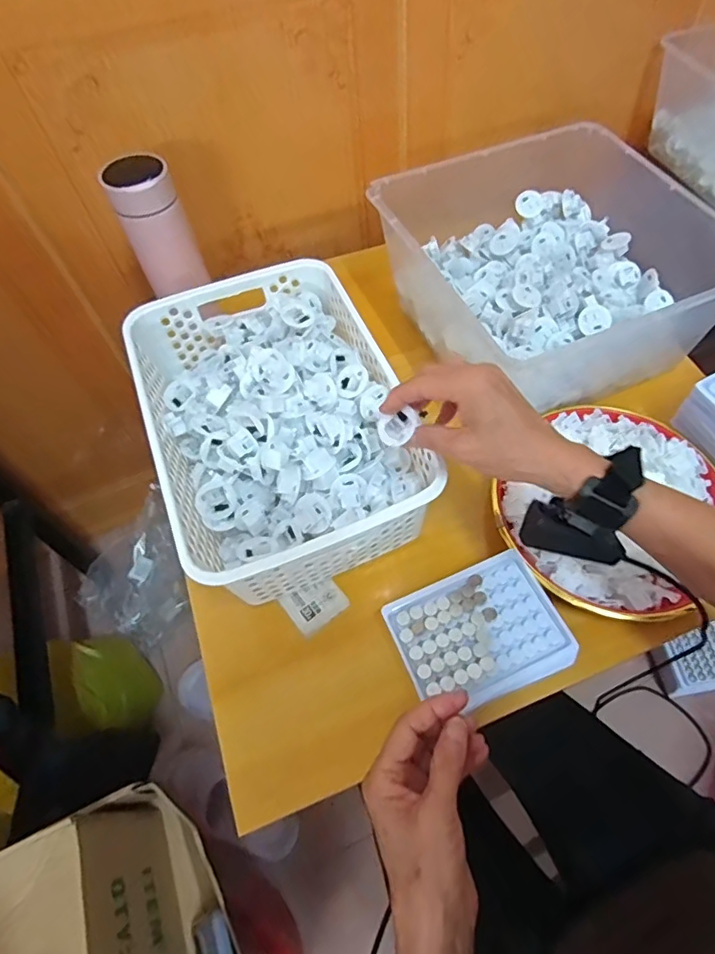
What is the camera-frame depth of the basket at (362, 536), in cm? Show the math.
Edges: (235, 275), (331, 579)
Physical span across the view ≈ 29.6 cm
Span in pixels = √((331 - 235)² + (579 - 275)²) = 319 px
Focal length ≈ 540 px
Distance = focal length · physical span / span in pixels = 540 · 29.6 / 319 = 50.1 cm
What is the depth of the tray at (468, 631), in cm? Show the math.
Edges: (406, 670), (553, 604)
Physical span across the view ≈ 13.1 cm
Span in pixels = √((553 - 406)² + (670 - 604)²) = 161 px
Distance = focal length · physical span / span in pixels = 540 · 13.1 / 161 = 43.9 cm
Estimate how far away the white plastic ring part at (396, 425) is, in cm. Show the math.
Edges: (376, 422), (421, 422)
Physical span across the view ≈ 3.5 cm
Span in pixels = 421 - 376 = 45 px
Distance = focal length · physical span / span in pixels = 540 · 3.5 / 45 = 42.0 cm
